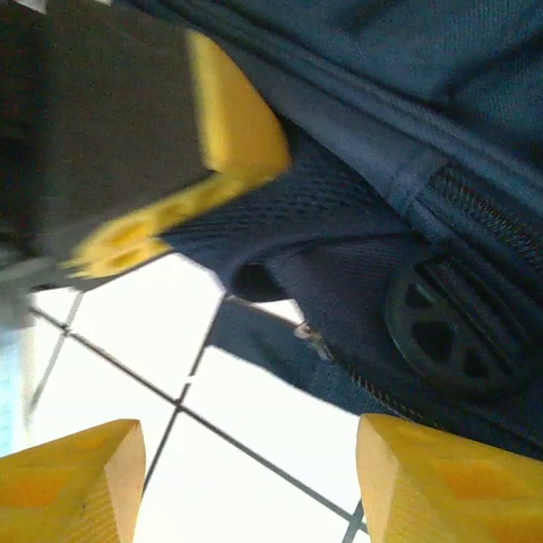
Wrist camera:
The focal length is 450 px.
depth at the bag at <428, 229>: 11 centimeters
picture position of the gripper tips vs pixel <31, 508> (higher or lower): higher
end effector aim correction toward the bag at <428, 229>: 5 centimeters to the right, 3 centimeters up
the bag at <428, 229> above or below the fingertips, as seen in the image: above
